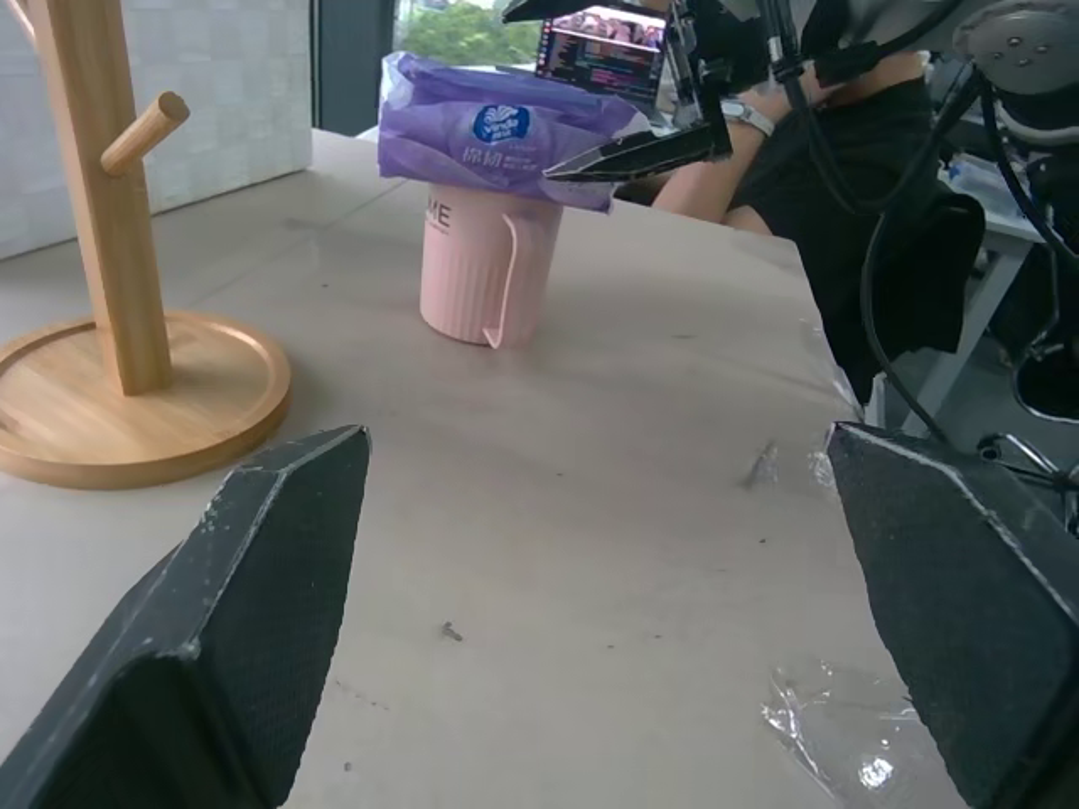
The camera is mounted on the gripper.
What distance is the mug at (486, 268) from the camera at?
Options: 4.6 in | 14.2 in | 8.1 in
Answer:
14.2 in
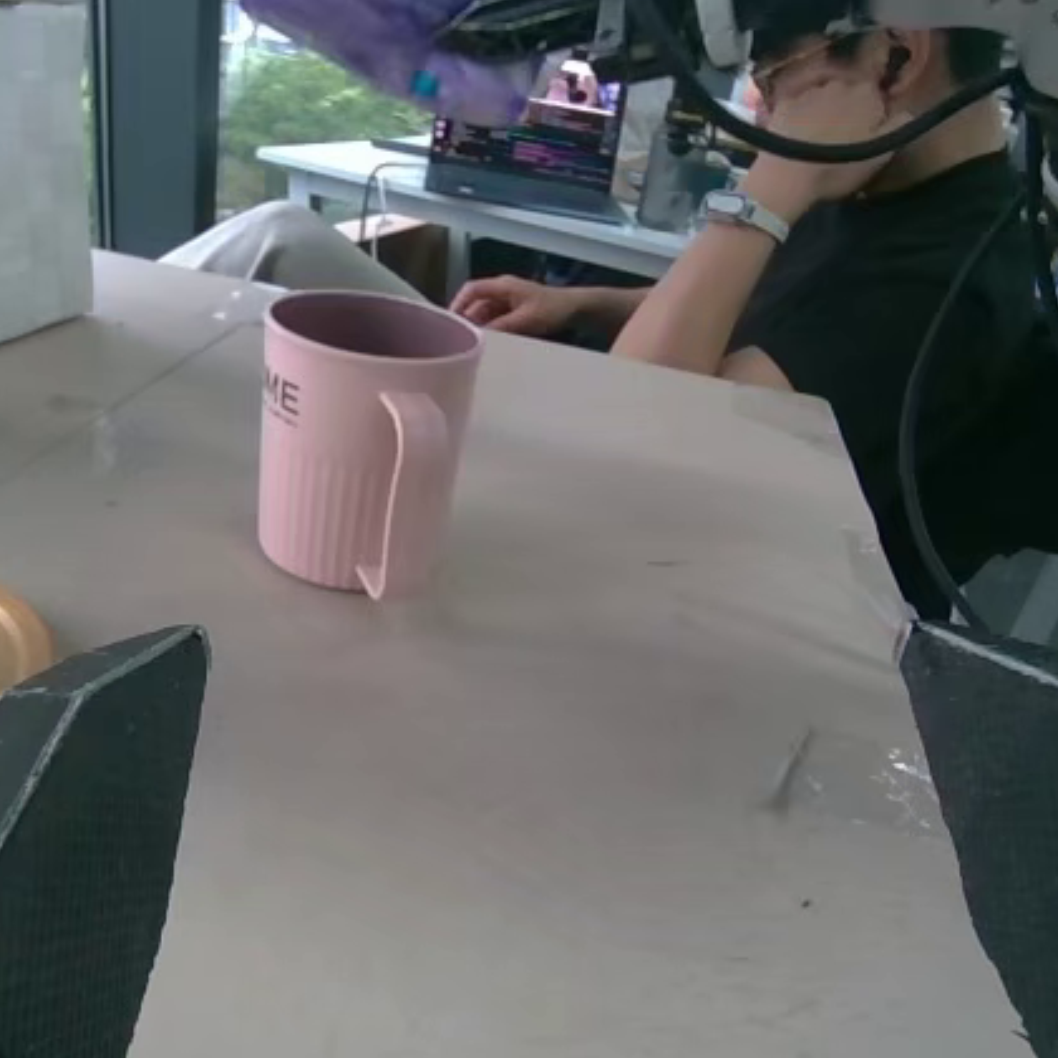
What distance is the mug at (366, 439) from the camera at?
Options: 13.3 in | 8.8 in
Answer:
13.3 in
